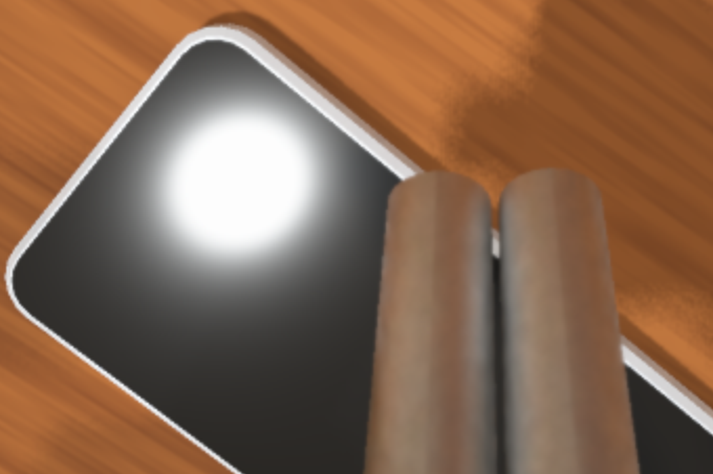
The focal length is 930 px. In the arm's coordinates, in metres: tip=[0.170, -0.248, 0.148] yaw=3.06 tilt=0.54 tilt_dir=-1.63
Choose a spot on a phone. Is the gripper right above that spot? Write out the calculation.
Phone: at (273, 277)
Where the gripper would land: (498, 112)
Error right in the image ≈ -0.042 m
Error up in the image ≈ -0.029 m
Image right, in the arm's axes = (cos(yaw), sin(yaw)) = (cos(3.06), sin(3.06)) = (-0.997, 0.082)
Image up, in the arm's axes = (-sin(yaw), cos(yaw)) = (-0.082, -0.997)
Move = error right × image right + error up × image up = -0.042 × (-0.997, 0.082) + (-0.029) × (-0.082, -0.997) = (0.044, 0.025) m
Target = tip + move = (0.170, -0.248) + (0.044, 0.025) = (0.214, -0.223) m
Distance to move = √(0.044² + 0.025²) = 0.051 m
Lined up (within 0.02 m)? 0.051 ≥ 0.02, so no
